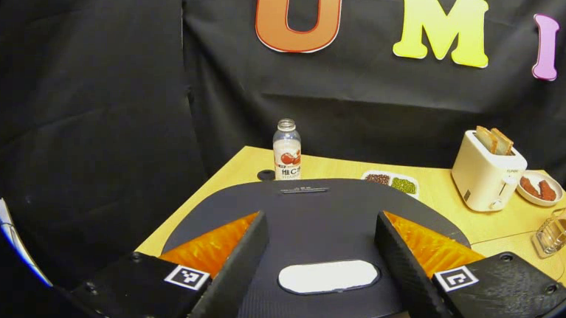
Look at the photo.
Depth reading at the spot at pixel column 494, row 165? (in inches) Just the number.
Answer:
13
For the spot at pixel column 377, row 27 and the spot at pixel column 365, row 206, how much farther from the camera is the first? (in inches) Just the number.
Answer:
14
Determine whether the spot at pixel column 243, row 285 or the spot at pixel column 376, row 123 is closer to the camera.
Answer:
spot at pixel column 243, row 285
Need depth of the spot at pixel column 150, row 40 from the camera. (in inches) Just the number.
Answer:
22
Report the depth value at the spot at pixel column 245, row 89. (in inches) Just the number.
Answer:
29
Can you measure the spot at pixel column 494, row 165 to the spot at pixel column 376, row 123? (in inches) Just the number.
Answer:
16
